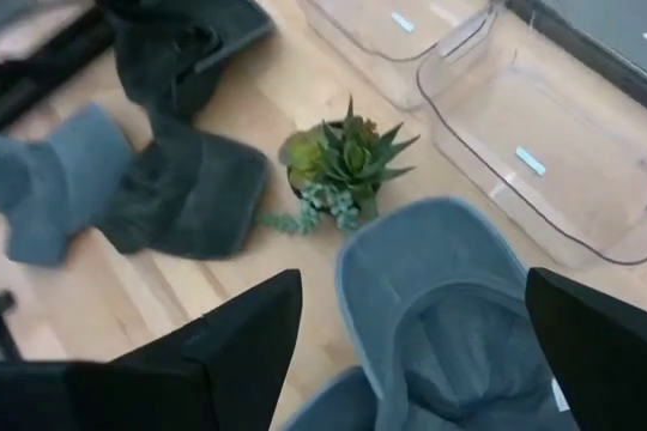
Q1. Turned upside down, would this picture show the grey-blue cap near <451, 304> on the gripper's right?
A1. no

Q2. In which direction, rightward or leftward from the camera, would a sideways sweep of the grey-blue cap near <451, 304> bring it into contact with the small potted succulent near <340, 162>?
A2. leftward

